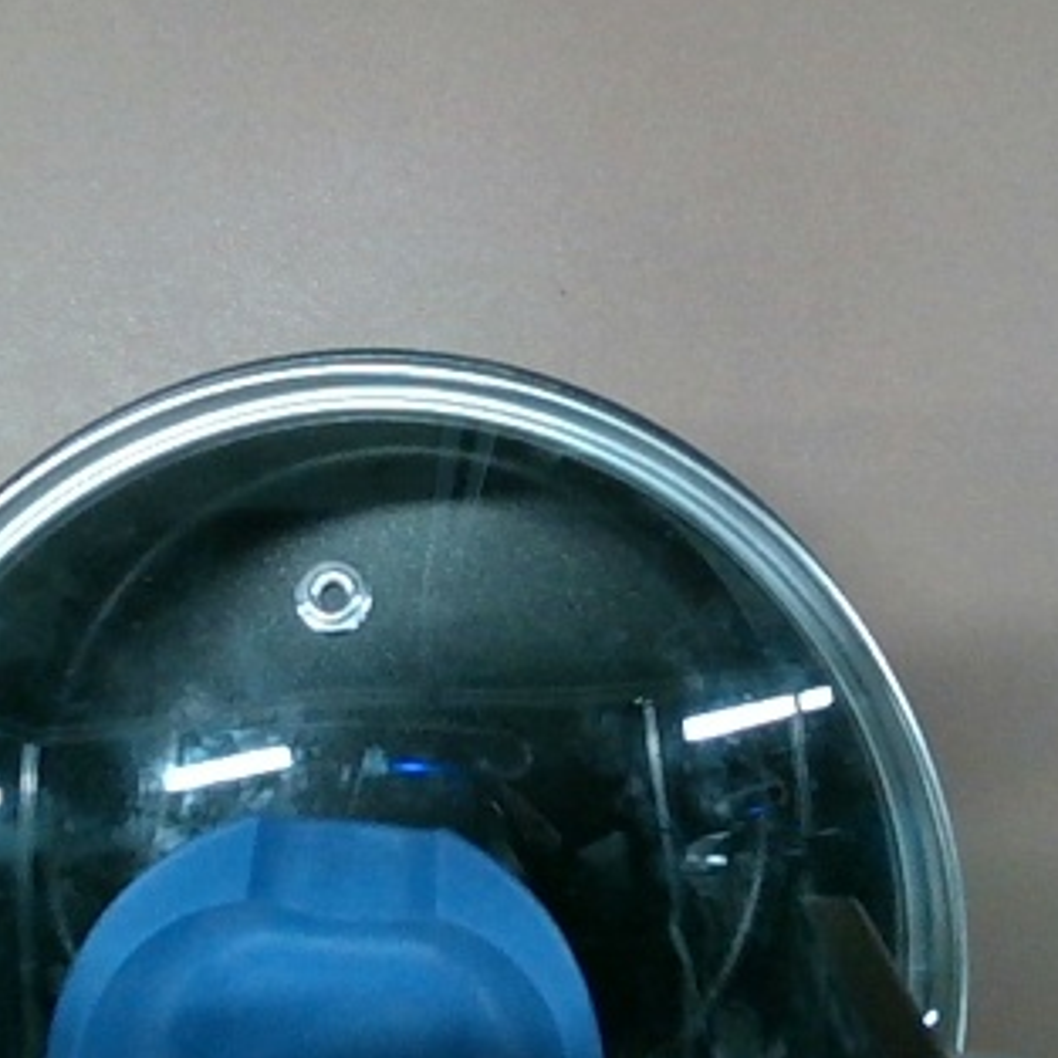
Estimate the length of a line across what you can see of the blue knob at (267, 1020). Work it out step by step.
Physical size ≈ 5.8 cm
Opposite edges: (52, 1020), (596, 1020)
Size in pixels = 596 - 52 = 544 px
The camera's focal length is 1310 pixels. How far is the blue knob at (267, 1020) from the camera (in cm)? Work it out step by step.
Depth = focal length × physical size / size in pixels = 1310 × 5.8 / 544 = 14.0 cm
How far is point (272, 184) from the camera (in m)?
0.283
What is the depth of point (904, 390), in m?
0.281
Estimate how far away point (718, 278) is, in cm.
28.2
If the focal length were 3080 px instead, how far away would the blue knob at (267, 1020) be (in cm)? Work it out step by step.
Depth = focal length × physical size / size in pixels = 3080 × 5.8 / 544 = 32.8 cm
